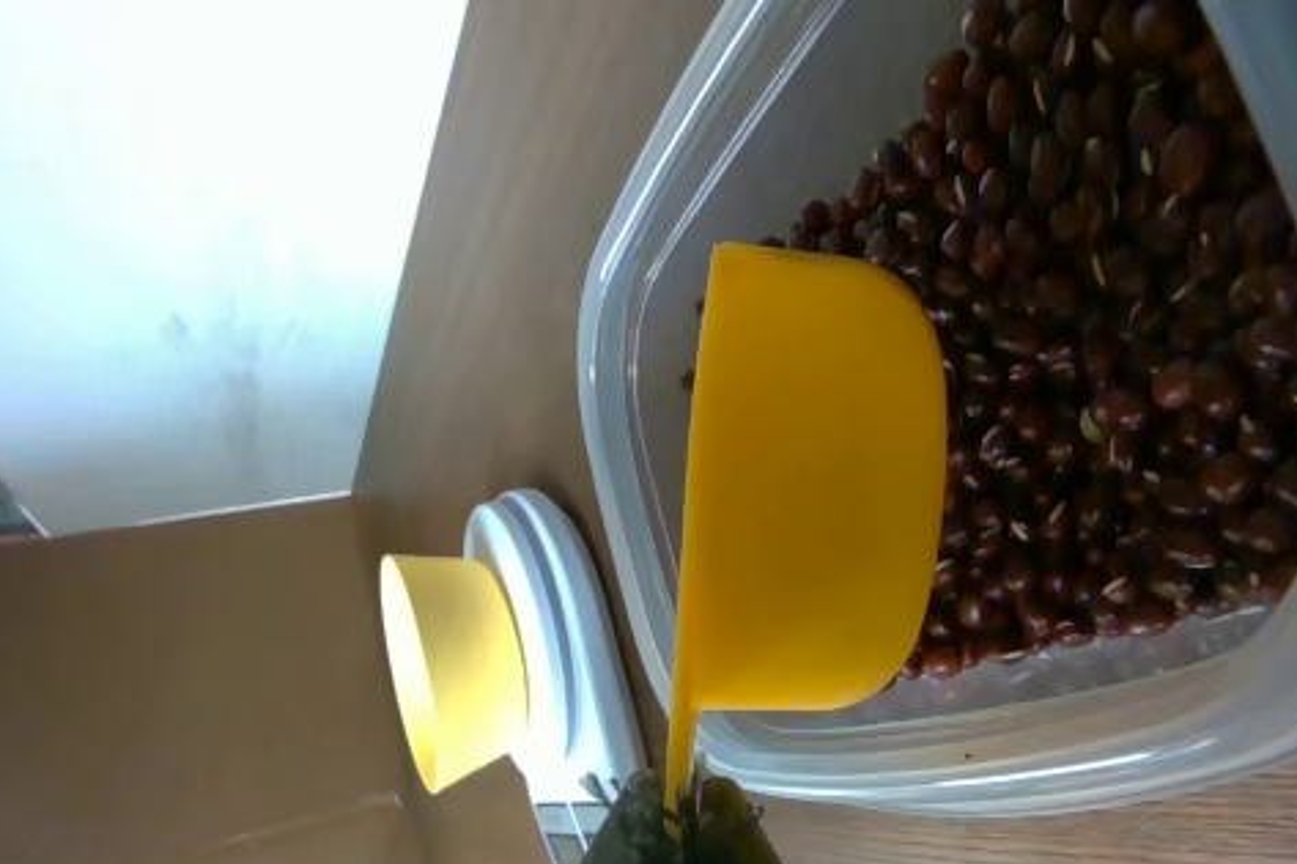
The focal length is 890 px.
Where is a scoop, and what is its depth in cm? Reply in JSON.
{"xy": [815, 484], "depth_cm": 9.4}
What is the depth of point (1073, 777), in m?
0.10
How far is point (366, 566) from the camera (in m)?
1.22
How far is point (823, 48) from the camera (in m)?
0.13
